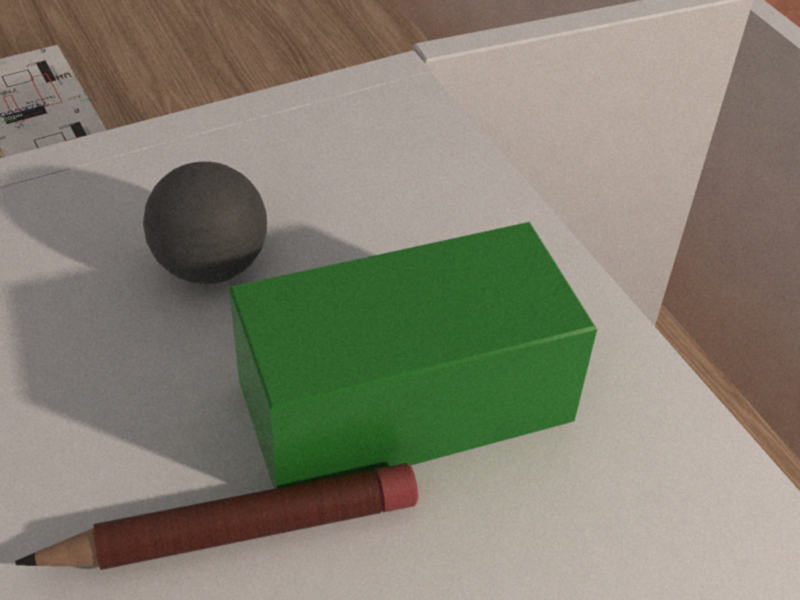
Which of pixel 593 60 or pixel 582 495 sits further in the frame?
pixel 593 60

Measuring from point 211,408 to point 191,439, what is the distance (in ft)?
0.04

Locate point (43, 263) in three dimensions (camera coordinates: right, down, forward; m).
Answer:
(-0.120, -0.012, 0.375)

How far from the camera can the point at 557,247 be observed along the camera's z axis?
0.39 meters

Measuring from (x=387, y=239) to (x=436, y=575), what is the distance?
132mm

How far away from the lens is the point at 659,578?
0.30 meters

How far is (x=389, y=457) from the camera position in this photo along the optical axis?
31.6cm

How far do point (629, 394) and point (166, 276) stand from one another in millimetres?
156

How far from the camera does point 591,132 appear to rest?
21.00 inches

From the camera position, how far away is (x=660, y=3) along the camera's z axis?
503 millimetres

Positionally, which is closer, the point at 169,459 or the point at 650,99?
the point at 169,459

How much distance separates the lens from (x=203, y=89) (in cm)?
114.5

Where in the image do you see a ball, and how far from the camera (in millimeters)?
(205, 222), 343 millimeters

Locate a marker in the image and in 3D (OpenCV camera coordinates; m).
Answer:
[233, 519], at (-0.044, 0.058, 0.296)

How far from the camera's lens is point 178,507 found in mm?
300

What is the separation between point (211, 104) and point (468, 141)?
0.10 meters

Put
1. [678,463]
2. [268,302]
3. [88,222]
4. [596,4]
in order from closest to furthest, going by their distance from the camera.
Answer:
[268,302], [678,463], [88,222], [596,4]

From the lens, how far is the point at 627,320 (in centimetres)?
36.7

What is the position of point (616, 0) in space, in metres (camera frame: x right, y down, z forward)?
(0.209, -0.289, 1.076)
